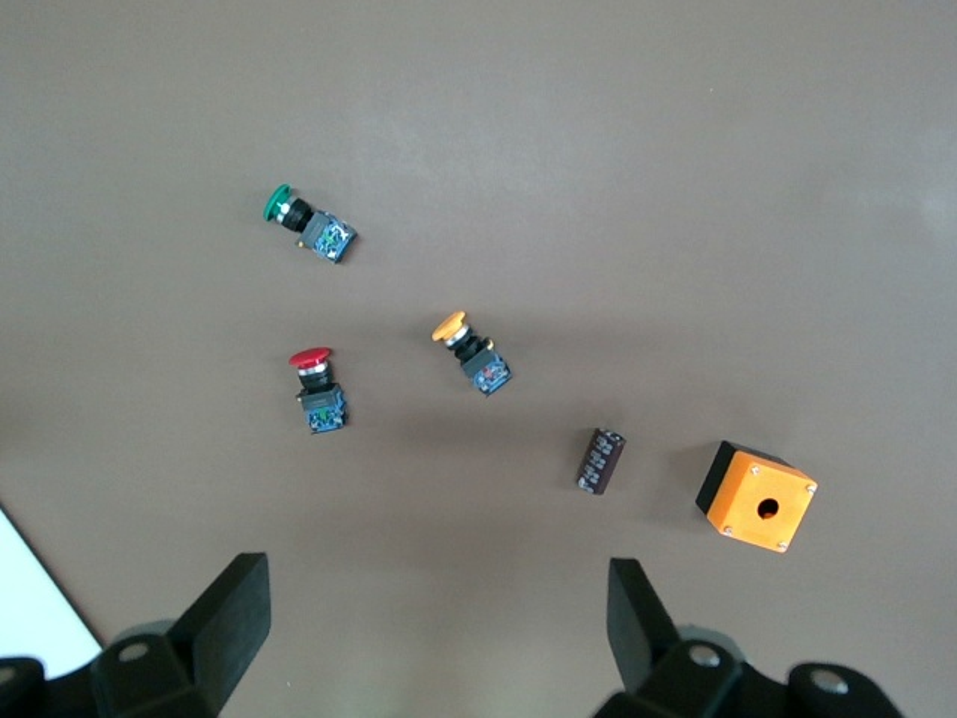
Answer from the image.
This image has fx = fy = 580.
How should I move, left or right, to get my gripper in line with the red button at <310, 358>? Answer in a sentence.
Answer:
With respect to the fingers, the red button at <310, 358> is located on the left.
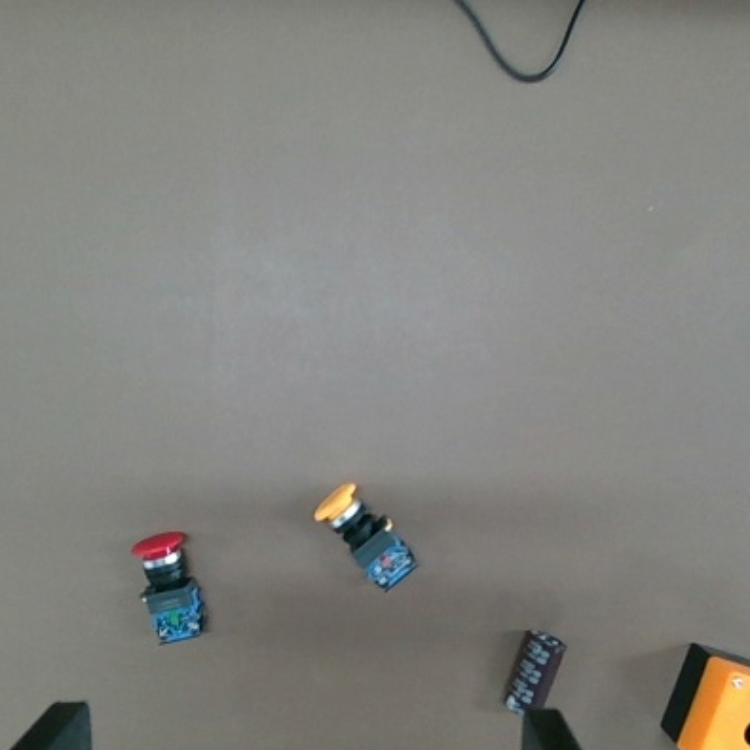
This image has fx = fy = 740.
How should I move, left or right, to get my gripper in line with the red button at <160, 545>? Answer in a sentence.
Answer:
With respect to the fingers, the red button at <160, 545> is located on the left.
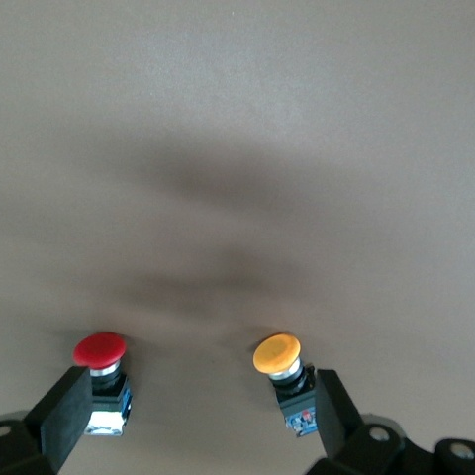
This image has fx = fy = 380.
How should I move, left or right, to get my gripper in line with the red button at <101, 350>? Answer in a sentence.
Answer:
With respect to the fingers, the red button at <101, 350> is located on the left.
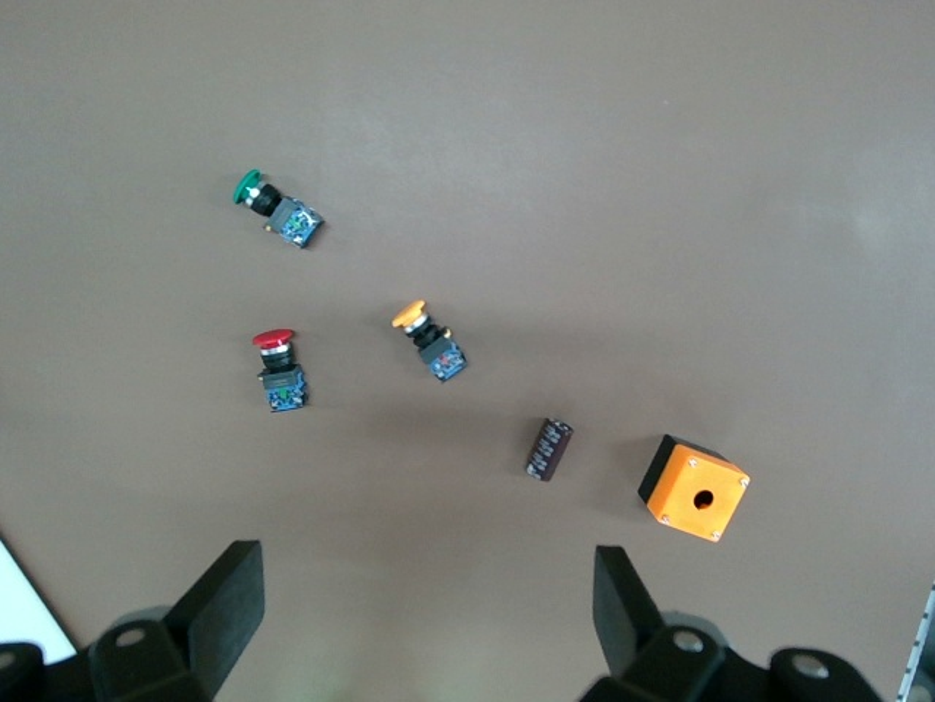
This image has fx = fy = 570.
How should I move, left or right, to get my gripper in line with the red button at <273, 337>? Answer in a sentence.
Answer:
With respect to the fingers, the red button at <273, 337> is located on the left.
